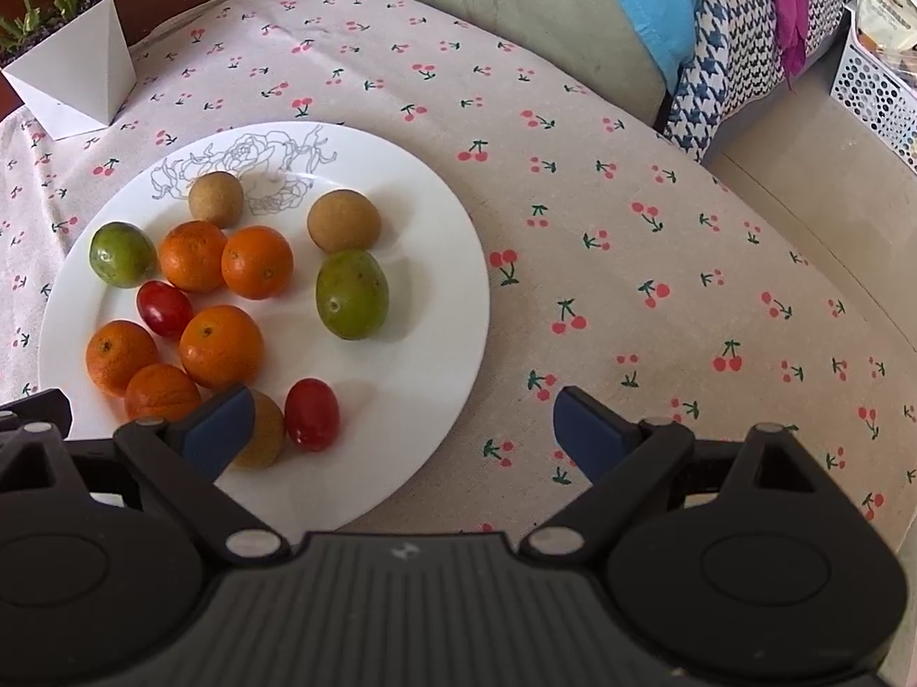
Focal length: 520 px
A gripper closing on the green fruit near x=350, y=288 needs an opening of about 2.6cm.
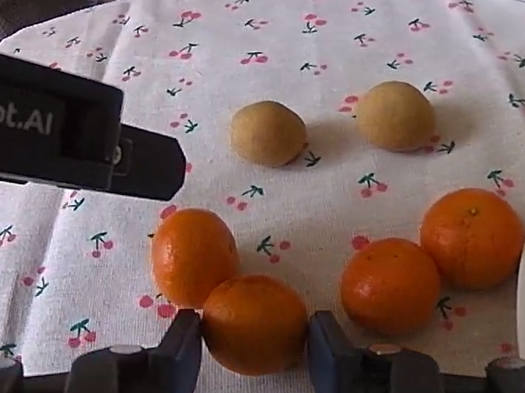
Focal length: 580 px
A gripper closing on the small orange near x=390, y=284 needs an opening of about 2.8cm.
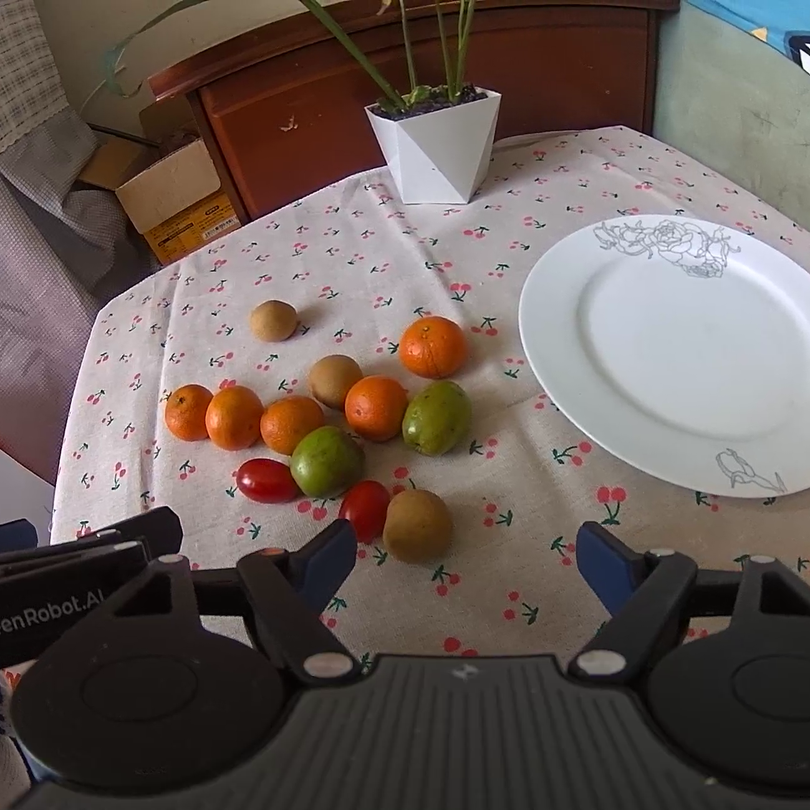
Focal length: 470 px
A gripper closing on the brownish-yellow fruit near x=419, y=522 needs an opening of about 2.6cm.
